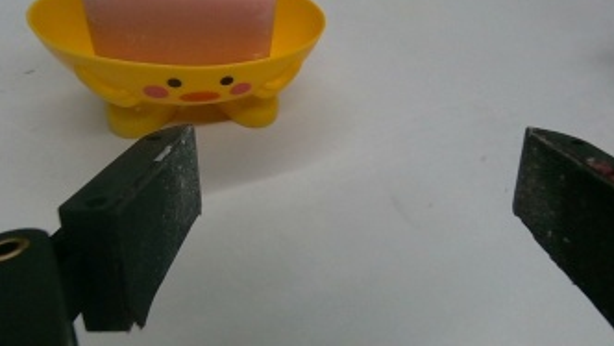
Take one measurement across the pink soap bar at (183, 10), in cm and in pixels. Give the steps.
Actual span ≈ 7.4 cm
Edge pixels: (83, 2), (273, 19)
Span in pixels = √((273 - 83)² + (19 - 2)²) = 191 px
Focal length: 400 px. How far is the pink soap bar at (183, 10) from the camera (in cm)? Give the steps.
Depth = focal length × actual span / span in pixels = 400 × 7.4 / 191 = 15.5 cm
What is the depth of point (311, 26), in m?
0.206
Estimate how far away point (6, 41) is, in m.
0.221
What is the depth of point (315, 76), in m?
0.255
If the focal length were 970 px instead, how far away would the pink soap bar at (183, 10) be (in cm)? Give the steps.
Depth = focal length × actual span / span in pixels = 970 × 7.4 / 191 = 37.6 cm
